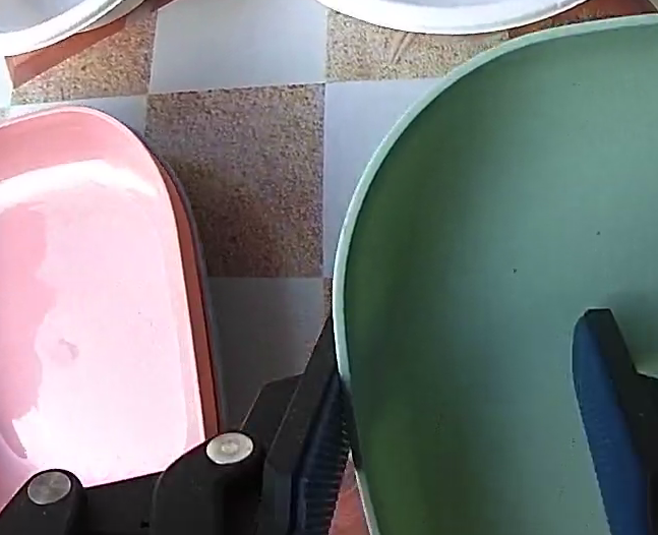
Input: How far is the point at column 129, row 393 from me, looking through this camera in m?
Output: The depth is 0.202 metres.
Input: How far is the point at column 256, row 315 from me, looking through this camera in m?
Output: The depth is 0.202 metres.
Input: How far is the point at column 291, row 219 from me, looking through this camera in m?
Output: The depth is 0.200 metres.
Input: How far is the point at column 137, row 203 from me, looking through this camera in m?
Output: The depth is 0.200 metres.
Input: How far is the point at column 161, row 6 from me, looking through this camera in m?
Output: The depth is 0.212 metres.
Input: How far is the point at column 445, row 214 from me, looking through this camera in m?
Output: The depth is 0.115 metres.
